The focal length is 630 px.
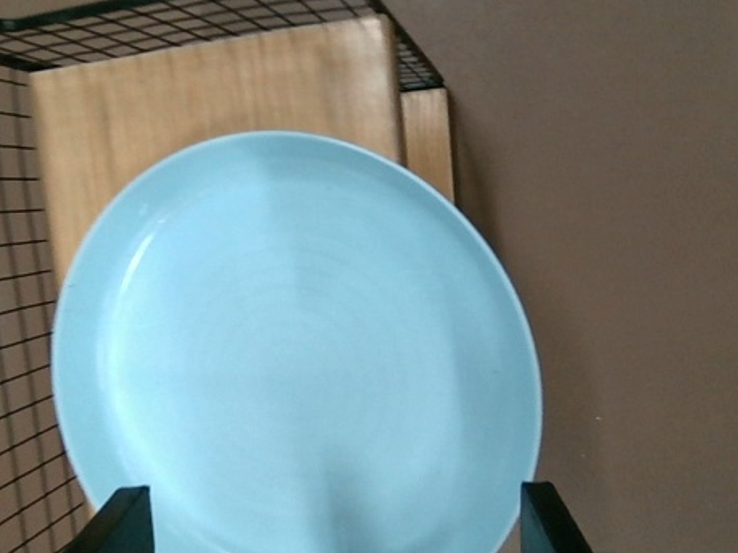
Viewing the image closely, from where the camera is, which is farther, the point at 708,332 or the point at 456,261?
the point at 708,332

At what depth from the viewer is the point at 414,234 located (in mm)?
202

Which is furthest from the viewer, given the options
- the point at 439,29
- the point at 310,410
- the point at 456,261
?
the point at 439,29

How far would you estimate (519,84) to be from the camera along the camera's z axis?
1.171 feet

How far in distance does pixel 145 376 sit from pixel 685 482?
0.309 m

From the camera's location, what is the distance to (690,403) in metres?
0.354

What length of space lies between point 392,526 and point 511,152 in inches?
8.91

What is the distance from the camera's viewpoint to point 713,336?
1.137 ft

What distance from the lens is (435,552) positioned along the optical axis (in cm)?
21.4

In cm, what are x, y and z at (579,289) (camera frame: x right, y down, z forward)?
(12.3, 0.7, 36.2)

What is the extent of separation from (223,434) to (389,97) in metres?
0.139

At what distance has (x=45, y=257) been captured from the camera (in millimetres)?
455

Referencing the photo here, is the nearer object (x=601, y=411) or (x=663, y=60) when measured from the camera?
(x=663, y=60)

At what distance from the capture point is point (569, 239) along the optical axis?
36.1 cm

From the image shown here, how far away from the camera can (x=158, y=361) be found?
0.785 feet

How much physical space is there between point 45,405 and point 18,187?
163 millimetres

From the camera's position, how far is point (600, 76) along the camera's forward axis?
34.5cm

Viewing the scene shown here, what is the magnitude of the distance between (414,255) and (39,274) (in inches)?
14.20

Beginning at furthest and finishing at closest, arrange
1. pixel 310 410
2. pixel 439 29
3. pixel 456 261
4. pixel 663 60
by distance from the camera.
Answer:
pixel 439 29, pixel 663 60, pixel 310 410, pixel 456 261

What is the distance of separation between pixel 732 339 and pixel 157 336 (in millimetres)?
303

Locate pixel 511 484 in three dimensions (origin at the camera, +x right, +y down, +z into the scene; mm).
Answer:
(46, 67, 201)

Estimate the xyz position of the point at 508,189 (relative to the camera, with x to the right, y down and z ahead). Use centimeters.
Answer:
(8.2, -5.1, 36.6)

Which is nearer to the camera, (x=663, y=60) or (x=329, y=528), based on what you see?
(x=329, y=528)
